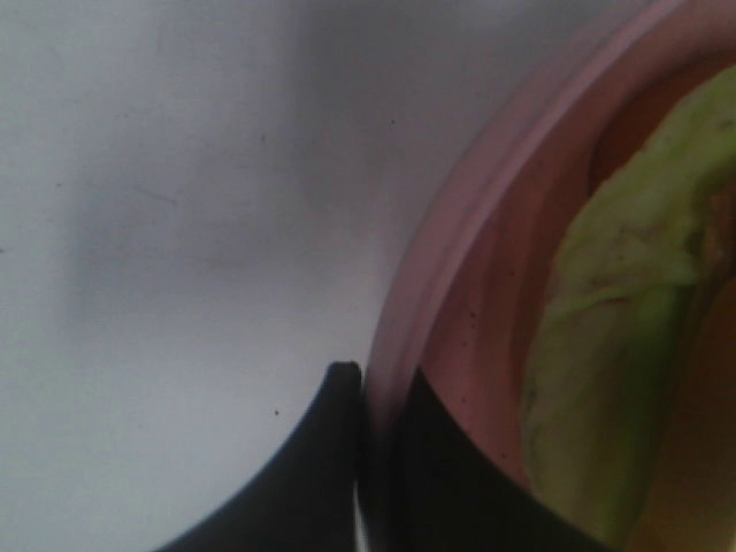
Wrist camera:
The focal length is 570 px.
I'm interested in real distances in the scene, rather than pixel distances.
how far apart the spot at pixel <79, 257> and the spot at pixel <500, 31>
About 5.5 in

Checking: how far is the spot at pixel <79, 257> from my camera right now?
About 6.1 in

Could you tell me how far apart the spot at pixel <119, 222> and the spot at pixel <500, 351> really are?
About 4.2 in

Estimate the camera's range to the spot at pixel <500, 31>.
About 7.1 in

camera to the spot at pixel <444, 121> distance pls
About 7.2 in

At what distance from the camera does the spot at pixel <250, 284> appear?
About 6.9 in

